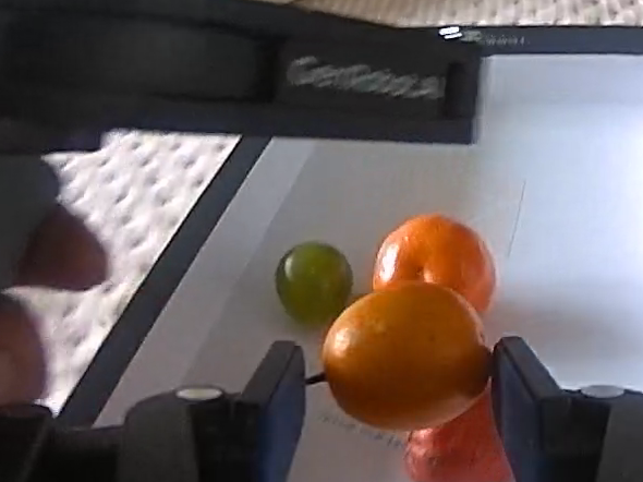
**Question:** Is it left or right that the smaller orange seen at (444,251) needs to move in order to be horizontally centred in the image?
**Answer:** Left

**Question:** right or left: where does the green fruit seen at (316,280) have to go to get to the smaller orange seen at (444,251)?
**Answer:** Right

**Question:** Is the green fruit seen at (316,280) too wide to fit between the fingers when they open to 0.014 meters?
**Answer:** Yes

